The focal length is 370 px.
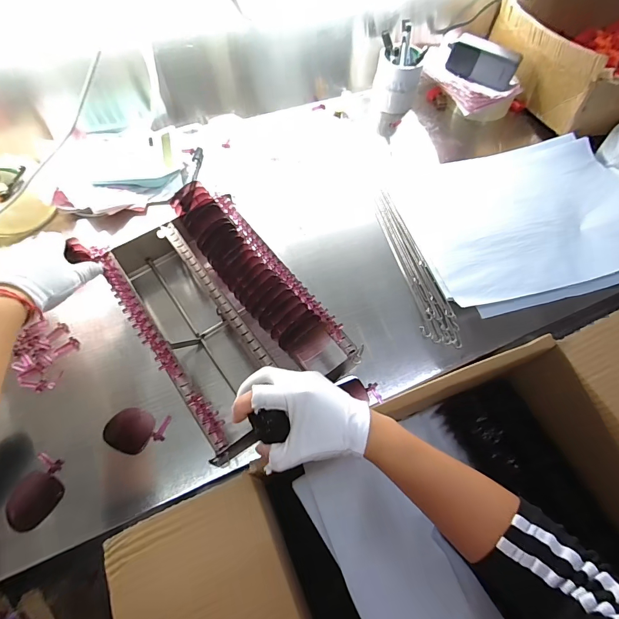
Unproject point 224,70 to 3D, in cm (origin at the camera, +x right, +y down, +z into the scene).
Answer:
(-15.2, -42.7, 65.4)

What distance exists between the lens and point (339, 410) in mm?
342

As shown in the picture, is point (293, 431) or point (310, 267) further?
point (310, 267)

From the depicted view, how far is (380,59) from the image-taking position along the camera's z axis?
0.710 m

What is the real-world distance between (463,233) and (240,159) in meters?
0.437

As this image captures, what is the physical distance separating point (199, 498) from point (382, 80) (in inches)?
30.67

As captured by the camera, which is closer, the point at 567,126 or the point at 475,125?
the point at 567,126

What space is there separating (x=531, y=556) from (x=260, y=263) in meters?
0.375

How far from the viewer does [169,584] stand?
1.111ft

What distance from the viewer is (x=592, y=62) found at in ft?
1.975

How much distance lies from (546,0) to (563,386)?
2.702ft

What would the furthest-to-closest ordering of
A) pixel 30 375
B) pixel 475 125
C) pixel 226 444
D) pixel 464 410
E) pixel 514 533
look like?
pixel 475 125
pixel 464 410
pixel 30 375
pixel 226 444
pixel 514 533

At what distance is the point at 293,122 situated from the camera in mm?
731

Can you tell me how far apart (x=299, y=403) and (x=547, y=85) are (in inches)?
30.24

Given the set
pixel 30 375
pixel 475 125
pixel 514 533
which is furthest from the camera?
pixel 475 125

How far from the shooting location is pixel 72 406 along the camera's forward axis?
0.530m

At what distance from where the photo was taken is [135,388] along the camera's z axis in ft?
1.956

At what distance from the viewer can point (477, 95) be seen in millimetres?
670

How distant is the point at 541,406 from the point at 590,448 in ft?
0.233

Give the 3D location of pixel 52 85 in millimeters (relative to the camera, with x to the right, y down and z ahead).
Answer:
(-435, -380, 621)

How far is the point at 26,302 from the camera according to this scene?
0.335m

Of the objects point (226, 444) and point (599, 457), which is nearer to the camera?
point (226, 444)

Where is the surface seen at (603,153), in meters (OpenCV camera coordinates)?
(0.543, -0.289, 0.676)
